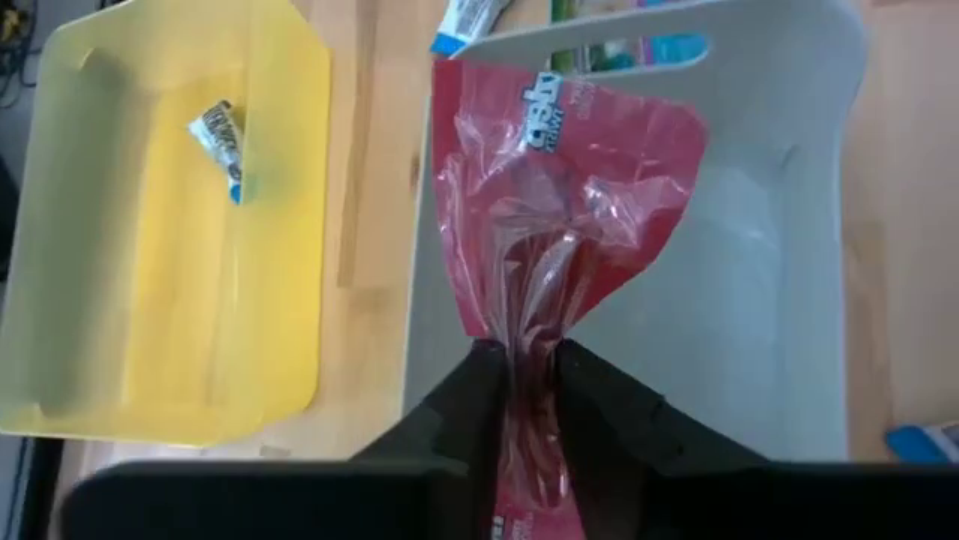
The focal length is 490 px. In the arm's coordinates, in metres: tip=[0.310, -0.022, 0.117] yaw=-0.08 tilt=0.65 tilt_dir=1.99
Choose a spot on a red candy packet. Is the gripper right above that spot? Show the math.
Red candy packet: at (562, 197)
Where the gripper would land: (528, 359)
Gap right in the picture: about 0.011 m
Gap up in the picture: about 0.034 m
Picture right, in the arm's axes = (cos(yaw), sin(yaw)) = (cos(-0.08), sin(-0.08)) = (0.997, -0.080)
Picture up, in the arm's axes = (-sin(yaw), cos(yaw)) = (0.080, 0.997)
Move = gap right * picture right + gap up * picture up = 0.011 * (0.997, -0.080) + 0.034 * (0.080, 0.997) = (0.014, 0.033) m
Goal = tip + move = (0.310, -0.022) + (0.014, 0.033) = (0.324, 0.011) m
Distance to move = sqrt(0.014^2 + 0.033^2) = 0.036 m
Lined up (within 0.02 m)? 0.036 >= 0.02, so no
